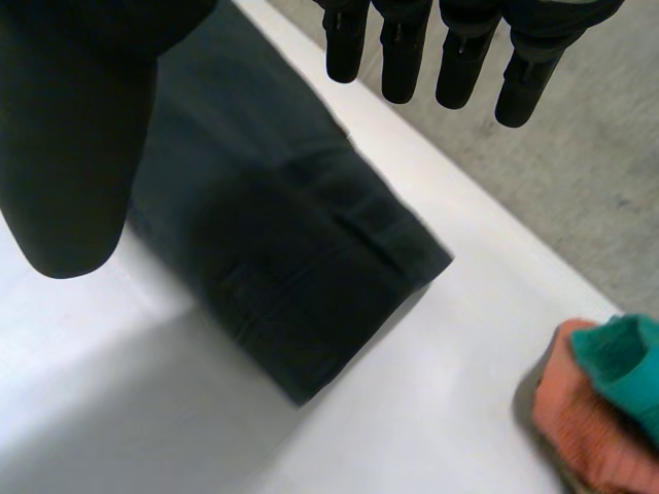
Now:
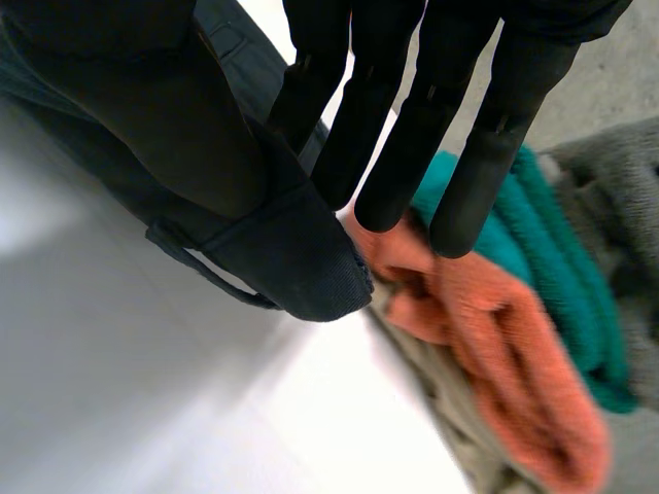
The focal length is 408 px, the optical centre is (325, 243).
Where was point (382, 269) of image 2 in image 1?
[600, 486]
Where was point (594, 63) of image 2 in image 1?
out of view
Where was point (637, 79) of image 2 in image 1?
out of view
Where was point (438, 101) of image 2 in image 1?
out of view
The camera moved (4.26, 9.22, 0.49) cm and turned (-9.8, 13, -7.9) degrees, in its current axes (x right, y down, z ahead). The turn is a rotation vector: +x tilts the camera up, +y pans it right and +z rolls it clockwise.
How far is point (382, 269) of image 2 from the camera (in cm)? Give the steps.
Same point in image 1: (600, 486)
Lens distortion: small
With the camera's turn undone = (600, 486) rotated by (9.8, -13, 7.9) degrees = (442, 404)
Disparity in y = 404 − 269 = 135 px
Pixels from centre = 404 − 243 = 161 px
Depth = (focal length × move down − pixels from centre × move ahead) / disparity = (408 × 9.22 − 161 × 0.49) / 135 = (3761.76 − 78.89) / 135 = 3682.87 / 135 = 27.3 cm
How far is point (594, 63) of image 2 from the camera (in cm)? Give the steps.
Same point in image 1: out of view, so can't triangulate
Depth by eye ≈ 52.2 cm
